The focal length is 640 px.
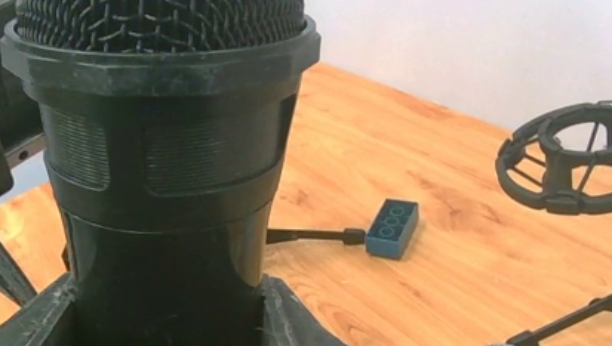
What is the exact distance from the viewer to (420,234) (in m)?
0.64

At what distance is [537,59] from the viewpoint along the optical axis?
2.317 ft

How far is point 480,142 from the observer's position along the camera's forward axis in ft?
2.48

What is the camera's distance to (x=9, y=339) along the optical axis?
91mm

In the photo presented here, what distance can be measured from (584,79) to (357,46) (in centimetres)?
32.6

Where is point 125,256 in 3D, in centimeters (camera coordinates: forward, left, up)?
(10.1, 3.0, -1.4)

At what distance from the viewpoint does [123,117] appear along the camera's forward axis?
0.294ft

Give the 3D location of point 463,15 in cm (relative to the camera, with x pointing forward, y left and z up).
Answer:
(75.6, -16.8, 17.3)

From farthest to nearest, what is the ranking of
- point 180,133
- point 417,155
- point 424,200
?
point 417,155
point 424,200
point 180,133

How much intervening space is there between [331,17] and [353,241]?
419mm

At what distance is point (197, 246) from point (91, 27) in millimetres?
38

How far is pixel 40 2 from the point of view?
0.09 metres

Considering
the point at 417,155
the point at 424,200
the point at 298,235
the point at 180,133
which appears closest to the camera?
the point at 180,133

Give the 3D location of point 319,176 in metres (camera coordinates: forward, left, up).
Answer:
(0.741, -0.012, -0.005)

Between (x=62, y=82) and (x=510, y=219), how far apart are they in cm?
59.8

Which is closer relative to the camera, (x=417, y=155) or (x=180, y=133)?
(x=180, y=133)

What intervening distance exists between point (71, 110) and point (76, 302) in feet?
0.13

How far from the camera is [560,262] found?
58.5 cm

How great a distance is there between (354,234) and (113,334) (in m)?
0.54

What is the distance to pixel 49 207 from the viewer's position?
2.491 ft

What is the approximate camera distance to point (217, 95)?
0.300 feet

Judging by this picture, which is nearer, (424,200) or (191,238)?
(191,238)

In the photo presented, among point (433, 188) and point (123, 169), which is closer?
point (123, 169)
